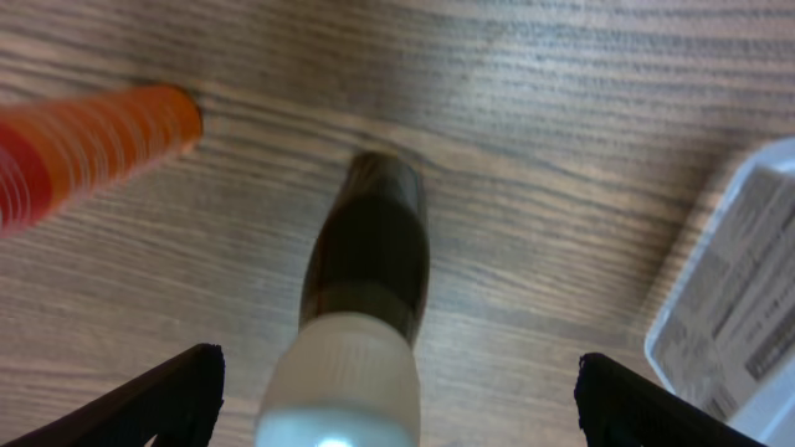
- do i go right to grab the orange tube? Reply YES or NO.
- NO.
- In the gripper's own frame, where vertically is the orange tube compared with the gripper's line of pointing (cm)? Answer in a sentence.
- In the gripper frame, the vertical correction needed to align with the orange tube is 4.6 centimetres up.
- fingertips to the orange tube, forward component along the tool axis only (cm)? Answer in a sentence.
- The approach depth from the fingertips to the orange tube is about 3.0 centimetres.
